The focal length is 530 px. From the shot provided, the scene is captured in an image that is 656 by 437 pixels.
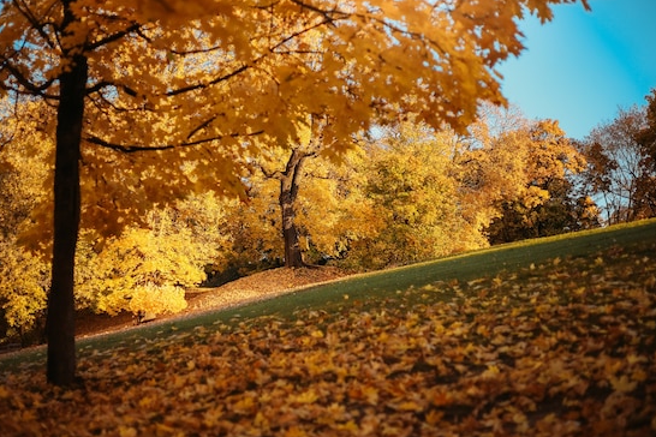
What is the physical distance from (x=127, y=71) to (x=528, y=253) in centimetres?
882

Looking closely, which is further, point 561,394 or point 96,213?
point 96,213

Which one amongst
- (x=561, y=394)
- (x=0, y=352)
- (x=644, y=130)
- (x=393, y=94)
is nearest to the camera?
(x=561, y=394)

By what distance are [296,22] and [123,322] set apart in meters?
25.3

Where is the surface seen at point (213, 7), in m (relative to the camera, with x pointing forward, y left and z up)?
(4.28, 0.94, 1.73)

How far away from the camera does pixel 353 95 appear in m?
5.45

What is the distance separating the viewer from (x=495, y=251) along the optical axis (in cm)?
1466

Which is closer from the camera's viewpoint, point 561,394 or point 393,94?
point 561,394

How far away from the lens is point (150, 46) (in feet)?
24.0

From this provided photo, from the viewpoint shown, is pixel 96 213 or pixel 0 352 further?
pixel 0 352

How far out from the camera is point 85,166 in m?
7.03

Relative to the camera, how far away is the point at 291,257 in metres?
25.4

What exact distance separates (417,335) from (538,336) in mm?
1337

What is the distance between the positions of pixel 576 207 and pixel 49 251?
36.2 meters

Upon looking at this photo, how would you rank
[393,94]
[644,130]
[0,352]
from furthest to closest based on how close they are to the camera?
1. [644,130]
2. [0,352]
3. [393,94]

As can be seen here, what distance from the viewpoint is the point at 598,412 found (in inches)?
137

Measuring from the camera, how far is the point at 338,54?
5.40 metres

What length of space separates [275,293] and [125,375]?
35.5ft

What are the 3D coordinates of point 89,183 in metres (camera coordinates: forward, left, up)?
(7.09, 3.24, 0.48)

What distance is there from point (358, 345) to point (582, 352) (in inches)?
93.1

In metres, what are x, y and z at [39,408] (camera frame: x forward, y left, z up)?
(5.26, 2.89, -1.91)

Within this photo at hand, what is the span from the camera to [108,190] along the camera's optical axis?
702 centimetres

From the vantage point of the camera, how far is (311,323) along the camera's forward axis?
781 cm
